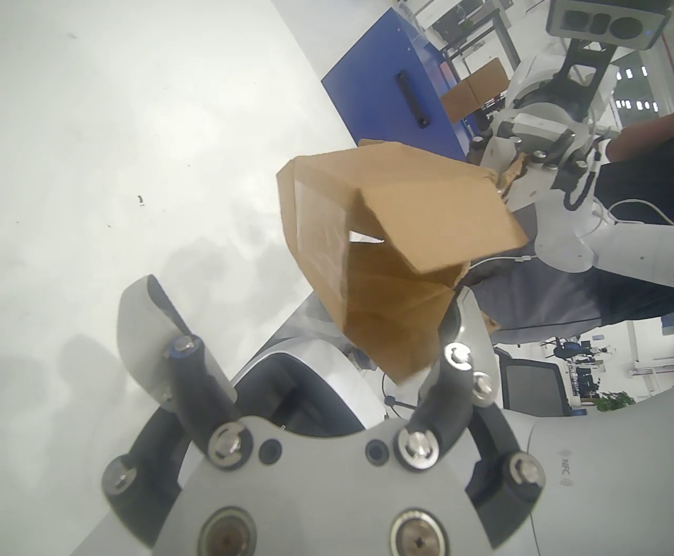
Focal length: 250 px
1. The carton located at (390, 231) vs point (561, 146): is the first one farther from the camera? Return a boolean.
false
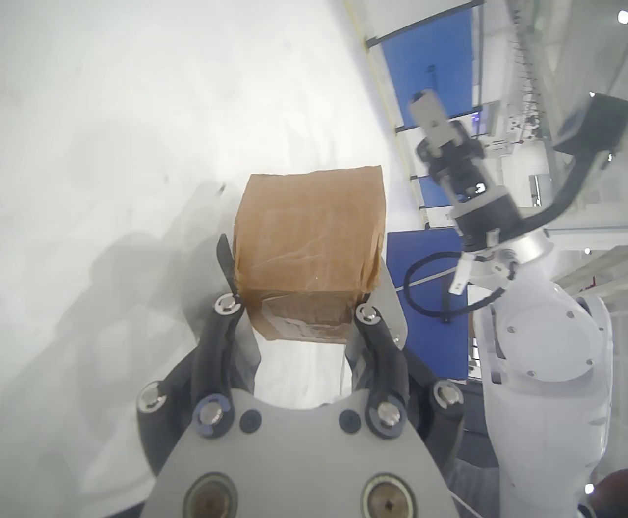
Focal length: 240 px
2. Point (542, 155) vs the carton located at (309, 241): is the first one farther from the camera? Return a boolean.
true
